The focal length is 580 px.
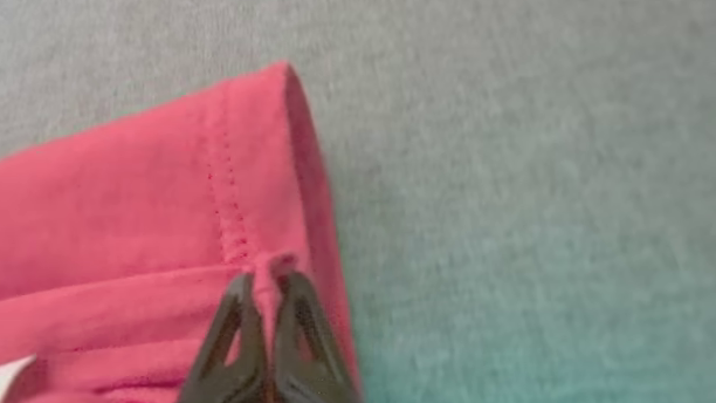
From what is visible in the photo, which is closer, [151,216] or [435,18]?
[151,216]

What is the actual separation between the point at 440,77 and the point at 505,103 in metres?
0.017

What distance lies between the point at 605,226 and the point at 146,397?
92 millimetres

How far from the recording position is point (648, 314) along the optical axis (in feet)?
0.356

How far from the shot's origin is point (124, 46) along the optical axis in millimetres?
178

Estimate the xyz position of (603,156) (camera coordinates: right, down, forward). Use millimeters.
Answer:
(49, -9, 127)

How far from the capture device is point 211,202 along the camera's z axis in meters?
0.113

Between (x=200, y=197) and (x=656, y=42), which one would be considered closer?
(x=200, y=197)

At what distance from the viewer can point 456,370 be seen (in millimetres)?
108

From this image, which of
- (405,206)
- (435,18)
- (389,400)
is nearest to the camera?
(389,400)

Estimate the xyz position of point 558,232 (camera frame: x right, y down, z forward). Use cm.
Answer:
(3.8, 0.6, 11.9)

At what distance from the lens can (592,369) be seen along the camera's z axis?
0.345ft

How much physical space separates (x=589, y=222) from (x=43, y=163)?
11.4 cm

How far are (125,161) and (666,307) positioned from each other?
10.6 cm

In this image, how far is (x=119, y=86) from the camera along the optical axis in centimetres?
16.6

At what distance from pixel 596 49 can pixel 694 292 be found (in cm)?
6.0

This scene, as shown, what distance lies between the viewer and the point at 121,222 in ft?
0.377

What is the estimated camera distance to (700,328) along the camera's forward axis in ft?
0.349

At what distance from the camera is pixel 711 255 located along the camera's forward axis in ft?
0.369

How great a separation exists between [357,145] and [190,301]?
56mm

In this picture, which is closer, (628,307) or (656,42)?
(628,307)

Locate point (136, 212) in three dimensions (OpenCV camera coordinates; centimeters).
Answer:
(-4.6, 0.2, 11.5)

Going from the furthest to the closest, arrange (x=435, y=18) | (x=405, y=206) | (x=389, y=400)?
(x=435, y=18) → (x=405, y=206) → (x=389, y=400)
